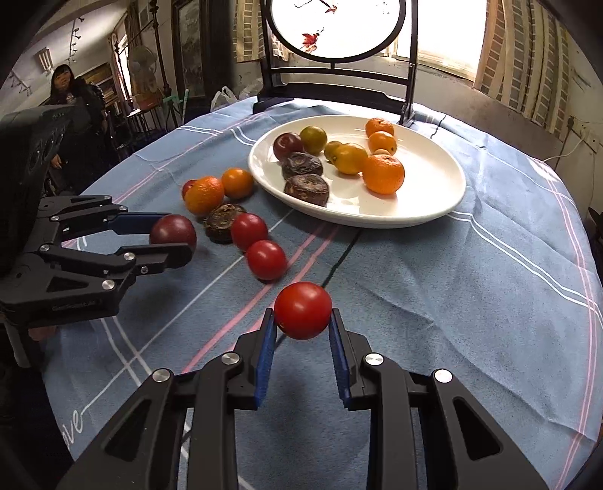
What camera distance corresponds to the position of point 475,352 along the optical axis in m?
0.122

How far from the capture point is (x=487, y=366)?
0.113 m

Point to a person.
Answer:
(76,98)

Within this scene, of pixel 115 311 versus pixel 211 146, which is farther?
pixel 211 146

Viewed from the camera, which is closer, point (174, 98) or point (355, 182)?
point (355, 182)

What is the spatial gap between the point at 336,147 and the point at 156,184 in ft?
0.800

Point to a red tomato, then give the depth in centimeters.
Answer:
[304, 311], 10.5 centimeters

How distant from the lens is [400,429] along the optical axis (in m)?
0.043

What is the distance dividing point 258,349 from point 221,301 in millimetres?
90

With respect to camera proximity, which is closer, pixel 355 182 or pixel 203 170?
pixel 355 182

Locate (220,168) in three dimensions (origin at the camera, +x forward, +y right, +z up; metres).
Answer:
(0.289, -0.114, 0.122)

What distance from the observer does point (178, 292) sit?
0.167m

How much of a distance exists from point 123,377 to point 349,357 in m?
0.165

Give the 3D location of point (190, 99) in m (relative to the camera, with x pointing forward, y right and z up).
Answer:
(1.330, -0.871, 1.211)

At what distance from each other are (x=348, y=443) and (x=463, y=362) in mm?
93

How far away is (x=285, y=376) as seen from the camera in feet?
0.416

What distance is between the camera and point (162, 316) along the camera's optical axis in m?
0.152

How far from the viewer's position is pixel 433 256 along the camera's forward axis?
0.179 m

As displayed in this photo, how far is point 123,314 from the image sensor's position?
5.98 inches
